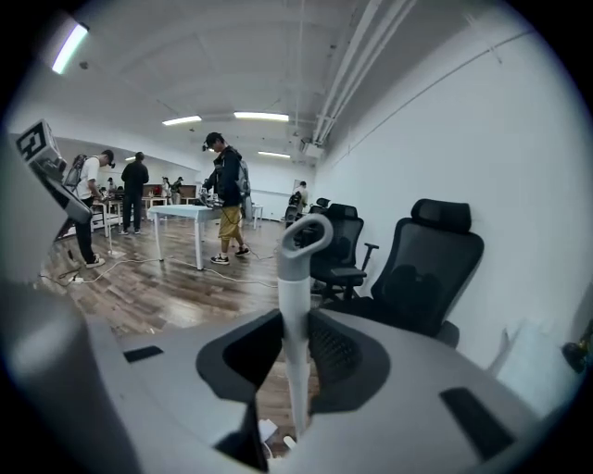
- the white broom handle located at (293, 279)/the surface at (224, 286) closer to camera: The white broom handle located at (293, 279)
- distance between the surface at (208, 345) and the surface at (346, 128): 12 feet
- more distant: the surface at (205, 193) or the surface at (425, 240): The surface at (205, 193)
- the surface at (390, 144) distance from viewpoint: 4 feet
